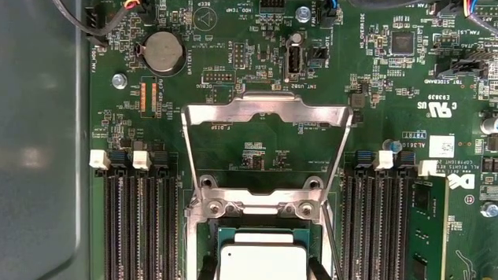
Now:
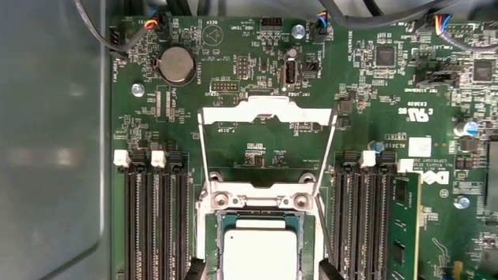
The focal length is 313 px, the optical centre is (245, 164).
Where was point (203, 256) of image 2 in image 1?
[195, 271]
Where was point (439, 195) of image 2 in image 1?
[464, 201]
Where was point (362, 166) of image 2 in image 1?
[377, 168]
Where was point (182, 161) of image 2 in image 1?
[169, 163]
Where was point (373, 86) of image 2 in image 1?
[388, 76]
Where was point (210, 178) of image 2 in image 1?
[200, 184]
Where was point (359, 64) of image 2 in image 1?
[373, 51]
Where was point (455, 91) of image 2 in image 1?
[482, 83]
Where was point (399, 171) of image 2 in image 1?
[420, 174]
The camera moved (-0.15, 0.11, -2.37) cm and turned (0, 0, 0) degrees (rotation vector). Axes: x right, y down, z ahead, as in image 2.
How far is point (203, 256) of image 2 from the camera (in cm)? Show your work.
Same point in image 1: (195, 271)
Lens distortion: small
Without the rotation = (195, 271) rotated by (0, 0, 0) degrees = (195, 271)
Parallax in y = 271 − 256 = 15 px
Pixels from centre = 271 − 164 = 107 px
Depth = (focal length × move down − pixels from centre × move ahead) ÷ parallax = (313 × 0.11 − 107 × (-2.37)) ÷ 15 = (34.43 − (-253.59)) ÷ 15 = 288.02 ÷ 15 = 19.2 cm
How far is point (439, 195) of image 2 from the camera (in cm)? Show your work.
Same point in image 1: (464, 201)
Lens distortion: small
Without the rotation = (464, 201) rotated by (0, 0, 0) degrees = (464, 201)
Parallax in x = 464 − 439 = 25 px
Pixels from centre = 464 − 245 = 219 px
Depth = (focal length × move right − pixels from centre × move ahead) ÷ parallax = (313 × (-0.15) − 219 × (-2.37)) ÷ 25 = (-46.95 − (-519.03)) ÷ 25 = 472.08 ÷ 25 = 18.9 cm
